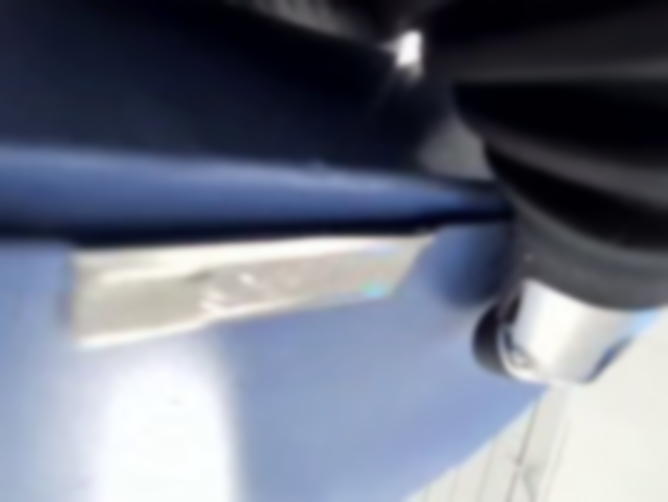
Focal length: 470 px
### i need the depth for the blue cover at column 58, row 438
67 millimetres

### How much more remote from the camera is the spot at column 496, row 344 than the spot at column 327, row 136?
35 millimetres

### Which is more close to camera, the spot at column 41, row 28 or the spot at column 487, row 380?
The spot at column 41, row 28

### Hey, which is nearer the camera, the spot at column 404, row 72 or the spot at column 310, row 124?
The spot at column 310, row 124

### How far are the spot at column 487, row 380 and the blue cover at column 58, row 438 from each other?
96 millimetres

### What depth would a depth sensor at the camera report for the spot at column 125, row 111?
54 millimetres

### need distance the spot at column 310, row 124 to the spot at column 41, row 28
34 millimetres

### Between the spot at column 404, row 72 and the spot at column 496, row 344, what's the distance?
59 millimetres

